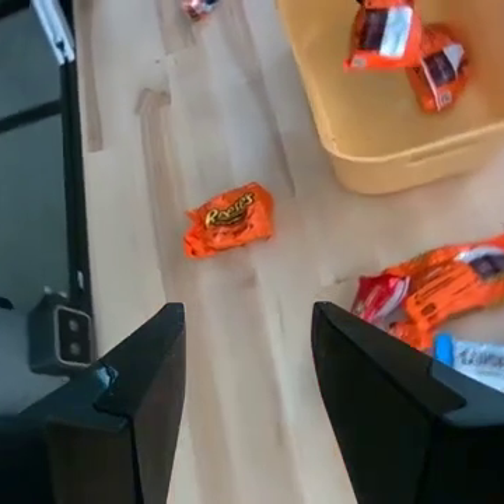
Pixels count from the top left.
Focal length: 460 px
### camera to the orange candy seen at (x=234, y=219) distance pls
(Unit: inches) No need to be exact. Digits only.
14

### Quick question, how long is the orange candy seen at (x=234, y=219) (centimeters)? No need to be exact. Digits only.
7

